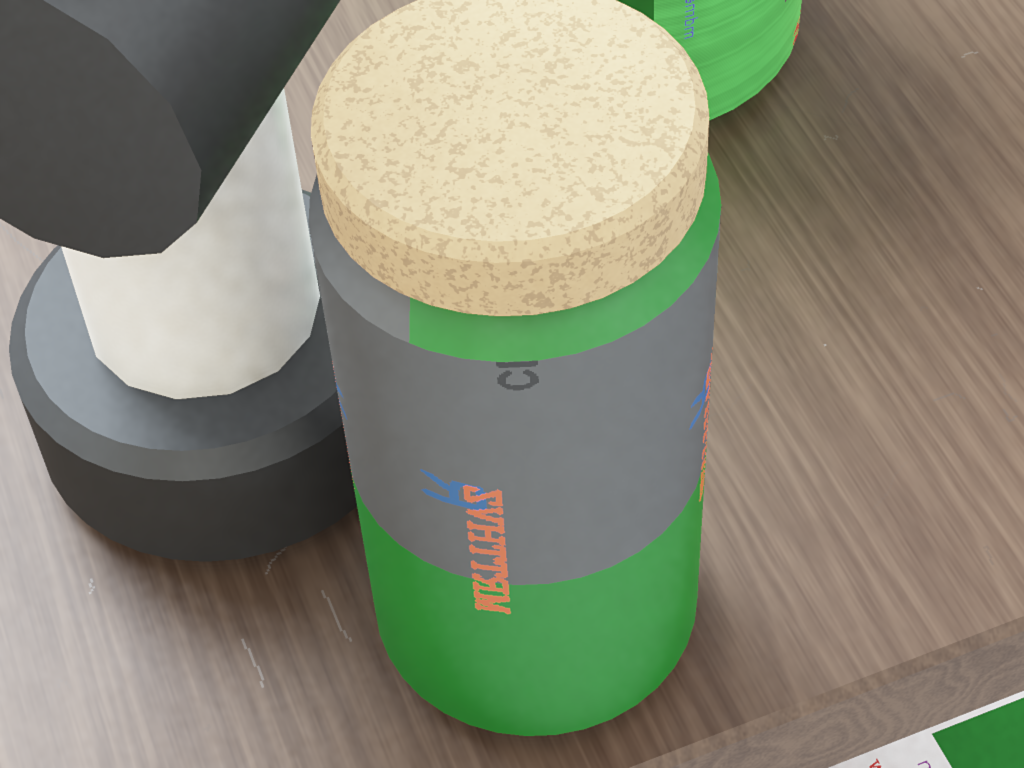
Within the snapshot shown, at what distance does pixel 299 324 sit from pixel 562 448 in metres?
0.099

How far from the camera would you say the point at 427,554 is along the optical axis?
32.9 centimetres

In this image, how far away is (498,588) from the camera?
0.329 m

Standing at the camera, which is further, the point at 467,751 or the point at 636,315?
the point at 467,751

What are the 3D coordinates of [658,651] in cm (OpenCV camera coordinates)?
(2.6, 4.8, 36.2)

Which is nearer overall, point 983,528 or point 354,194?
point 354,194

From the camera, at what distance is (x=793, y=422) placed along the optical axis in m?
0.416

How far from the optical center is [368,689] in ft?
1.251

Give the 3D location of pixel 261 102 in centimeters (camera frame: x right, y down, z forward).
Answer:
(-4.0, -4.5, 32.6)

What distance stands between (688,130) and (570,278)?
0.090ft

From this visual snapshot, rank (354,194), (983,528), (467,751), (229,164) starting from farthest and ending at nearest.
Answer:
(983,528) → (467,751) → (229,164) → (354,194)

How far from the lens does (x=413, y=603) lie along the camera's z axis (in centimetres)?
34.6

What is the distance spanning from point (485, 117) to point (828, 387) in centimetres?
15.8

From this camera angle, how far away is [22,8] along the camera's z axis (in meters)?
0.294

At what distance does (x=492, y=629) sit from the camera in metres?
0.340

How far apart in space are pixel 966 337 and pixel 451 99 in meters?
0.179

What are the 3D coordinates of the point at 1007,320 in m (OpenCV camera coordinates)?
(0.105, -0.013, 0.431)

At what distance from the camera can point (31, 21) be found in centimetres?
29.6

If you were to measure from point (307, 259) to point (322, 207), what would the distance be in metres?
0.084

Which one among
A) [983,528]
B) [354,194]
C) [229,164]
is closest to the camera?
[354,194]

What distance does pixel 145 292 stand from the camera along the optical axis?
358 millimetres
